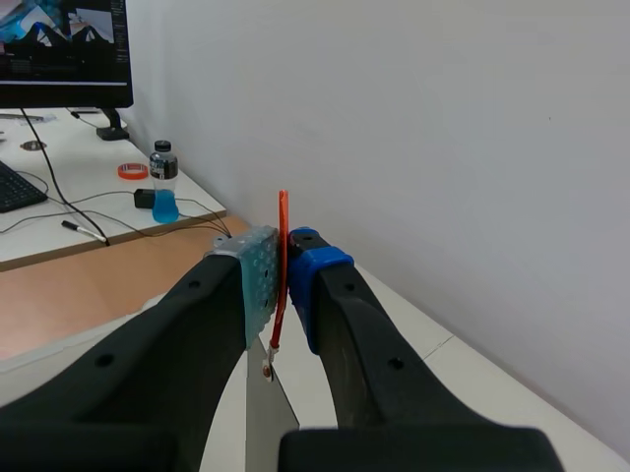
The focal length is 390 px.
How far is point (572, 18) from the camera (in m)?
0.466
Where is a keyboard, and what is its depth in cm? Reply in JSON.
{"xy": [18, 194], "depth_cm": 101.8}
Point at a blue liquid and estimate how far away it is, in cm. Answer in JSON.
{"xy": [164, 206], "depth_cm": 104.8}
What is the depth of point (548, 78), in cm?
50.1
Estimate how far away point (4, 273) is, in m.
0.807
